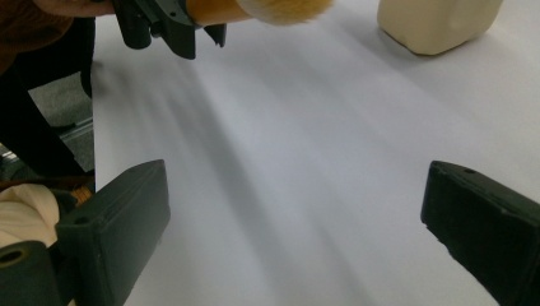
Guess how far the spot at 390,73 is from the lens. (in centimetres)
~25.1cm
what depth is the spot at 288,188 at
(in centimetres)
~20.3cm
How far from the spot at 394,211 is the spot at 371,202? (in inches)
~0.6in
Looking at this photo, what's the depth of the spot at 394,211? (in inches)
~7.1in
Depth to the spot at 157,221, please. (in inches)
~2.8in
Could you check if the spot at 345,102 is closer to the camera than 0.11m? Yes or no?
No
